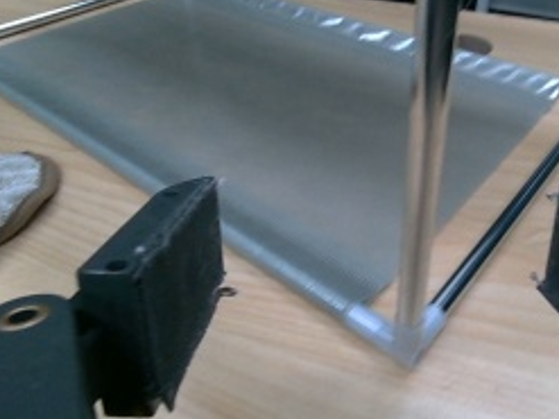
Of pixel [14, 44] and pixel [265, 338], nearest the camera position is pixel [265, 338].
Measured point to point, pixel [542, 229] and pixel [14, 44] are 464 mm apart.
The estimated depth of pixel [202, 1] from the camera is 531 mm.
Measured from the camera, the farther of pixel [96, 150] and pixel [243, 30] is pixel [243, 30].
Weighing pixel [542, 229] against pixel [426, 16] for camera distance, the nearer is pixel [426, 16].
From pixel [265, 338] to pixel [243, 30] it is 338 mm.
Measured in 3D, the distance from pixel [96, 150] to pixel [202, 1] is 283 mm.
